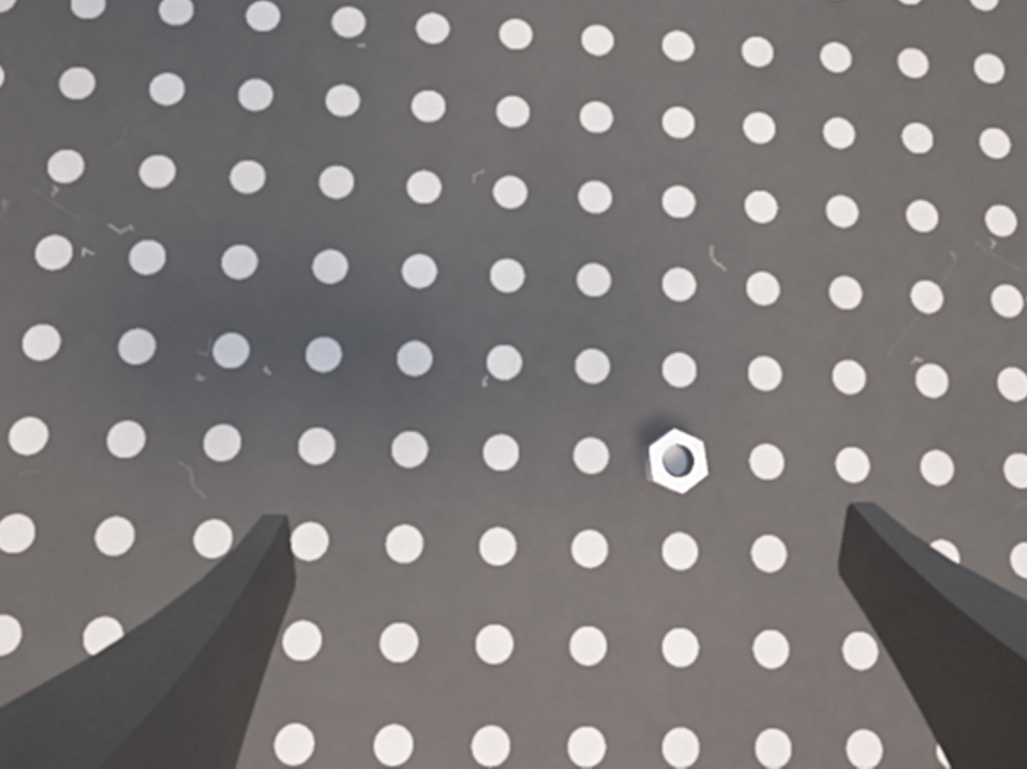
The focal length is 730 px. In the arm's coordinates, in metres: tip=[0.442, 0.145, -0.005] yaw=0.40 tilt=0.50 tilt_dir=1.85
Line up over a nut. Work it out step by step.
Nut: at (692, 461)
Spot straight below the gripper: (530, 513)
Offset right in the picture: about 0.039 m
Offset up in the picture: about 0.012 m
Picture right, in the arm's axes = (cos(yaw), sin(yaw)) = (cos(0.40), sin(0.40)) = (0.921, 0.389)
Picture up, in the arm's axes = (-sin(yaw), cos(yaw)) = (-0.389, 0.921)
Move = offset right * picture right + offset up * picture up = 0.039 * (0.921, 0.389) + 0.012 * (-0.389, 0.921) = (0.031, 0.026) m
Goal = tip + move = (0.442, 0.145) + (0.031, 0.026) = (0.473, 0.171) m
Length of the move = sqrt(0.031^2 + 0.026^2) = 0.040 m
Lined up before the move (within 0.02 m)? 0.040 >= 0.02, so no
